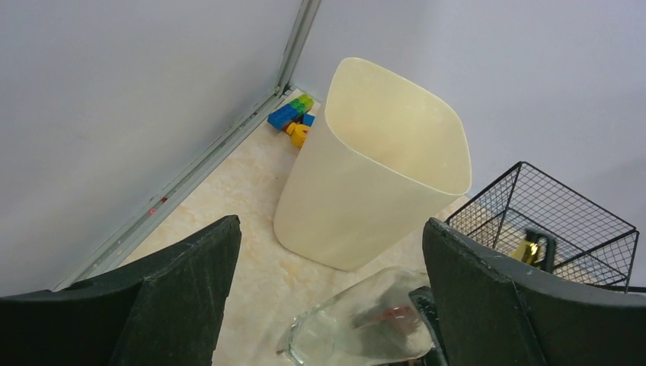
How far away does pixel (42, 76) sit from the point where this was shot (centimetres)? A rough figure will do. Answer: 25
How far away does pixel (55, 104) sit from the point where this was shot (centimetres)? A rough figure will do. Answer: 27
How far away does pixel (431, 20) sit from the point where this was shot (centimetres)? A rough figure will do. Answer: 66
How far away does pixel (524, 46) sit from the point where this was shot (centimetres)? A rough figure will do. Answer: 63
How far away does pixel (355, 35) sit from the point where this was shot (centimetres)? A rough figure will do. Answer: 73
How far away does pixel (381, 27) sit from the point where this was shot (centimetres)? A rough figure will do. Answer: 70
